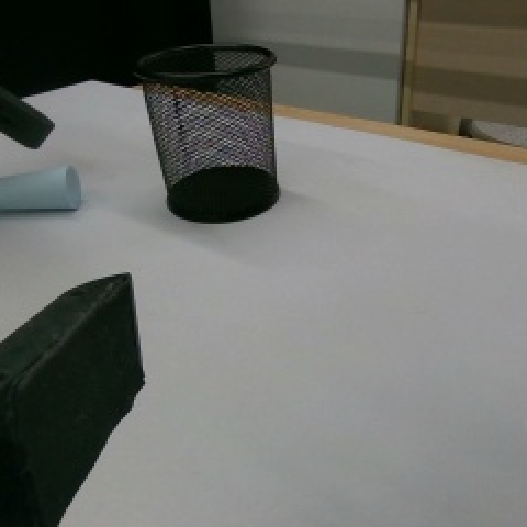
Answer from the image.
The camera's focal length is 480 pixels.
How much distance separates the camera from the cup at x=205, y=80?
26.9 centimetres.

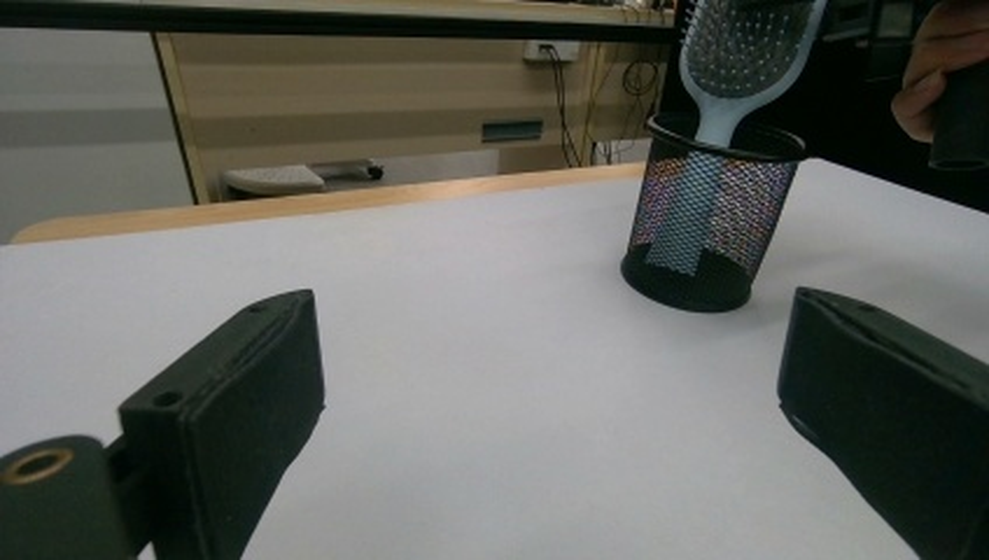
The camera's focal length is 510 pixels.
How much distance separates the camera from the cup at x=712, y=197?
26.8 centimetres.

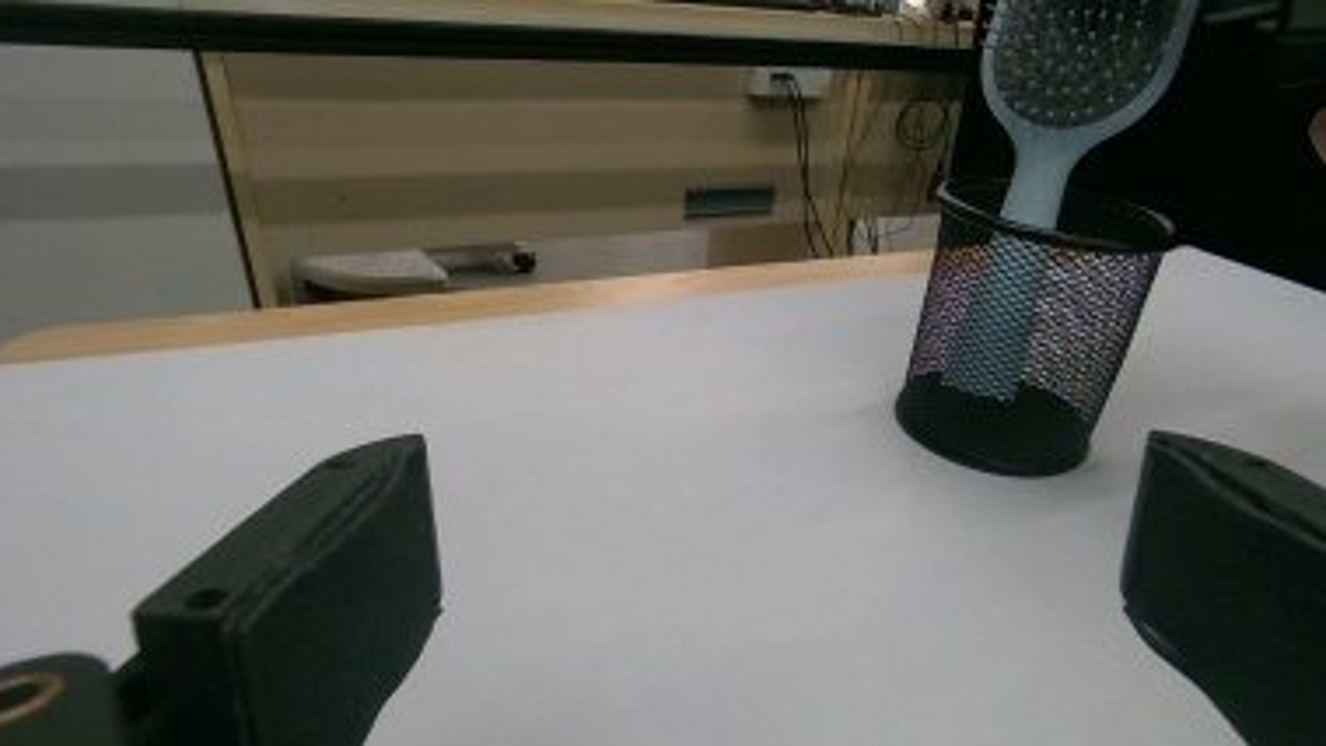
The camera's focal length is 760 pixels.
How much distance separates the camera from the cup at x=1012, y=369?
28.5 centimetres.

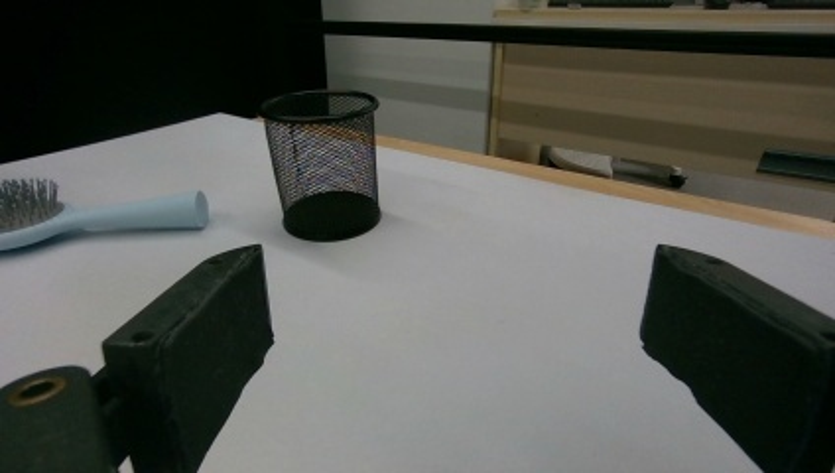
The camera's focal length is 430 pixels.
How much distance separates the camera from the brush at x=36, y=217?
33.0 centimetres.

